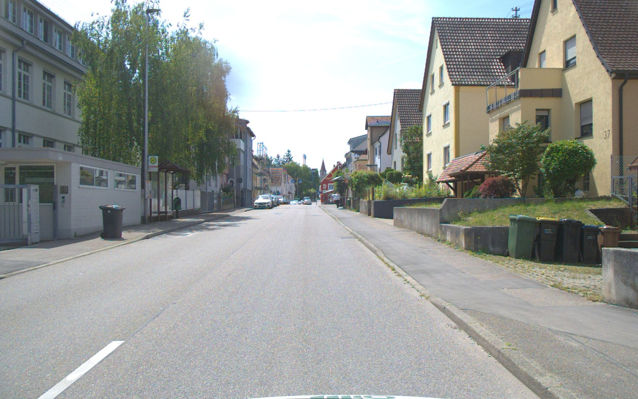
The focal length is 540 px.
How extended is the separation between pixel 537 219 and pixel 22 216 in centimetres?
1603

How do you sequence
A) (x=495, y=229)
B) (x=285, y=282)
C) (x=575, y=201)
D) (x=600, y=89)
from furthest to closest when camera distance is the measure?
(x=600, y=89)
(x=575, y=201)
(x=495, y=229)
(x=285, y=282)

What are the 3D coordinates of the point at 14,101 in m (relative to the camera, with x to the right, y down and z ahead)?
(-14.40, -4.19, 24.98)

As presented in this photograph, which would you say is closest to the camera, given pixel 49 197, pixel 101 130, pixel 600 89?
pixel 49 197

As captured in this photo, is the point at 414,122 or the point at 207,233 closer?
the point at 207,233

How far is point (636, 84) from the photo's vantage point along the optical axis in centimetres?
1909

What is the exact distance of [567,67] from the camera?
72.9ft

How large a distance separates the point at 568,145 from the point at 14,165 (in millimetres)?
19120

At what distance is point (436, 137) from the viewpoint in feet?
129

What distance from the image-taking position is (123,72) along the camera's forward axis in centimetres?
2567

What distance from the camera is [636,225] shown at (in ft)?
50.6

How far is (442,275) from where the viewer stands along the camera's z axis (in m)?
9.63

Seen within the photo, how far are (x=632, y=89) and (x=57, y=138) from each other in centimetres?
2747

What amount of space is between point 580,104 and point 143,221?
2008 cm

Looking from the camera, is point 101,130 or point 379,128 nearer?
point 101,130

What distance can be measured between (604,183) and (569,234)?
23.6 ft

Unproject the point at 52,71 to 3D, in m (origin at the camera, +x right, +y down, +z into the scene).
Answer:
(-14.58, -6.35, 28.81)

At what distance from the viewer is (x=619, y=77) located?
19.0 meters

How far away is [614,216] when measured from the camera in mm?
15644

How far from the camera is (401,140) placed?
47.7 metres

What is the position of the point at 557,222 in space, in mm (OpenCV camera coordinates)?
(5958, 639, 13721)

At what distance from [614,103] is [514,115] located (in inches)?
187

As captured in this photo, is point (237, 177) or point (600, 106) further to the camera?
point (237, 177)
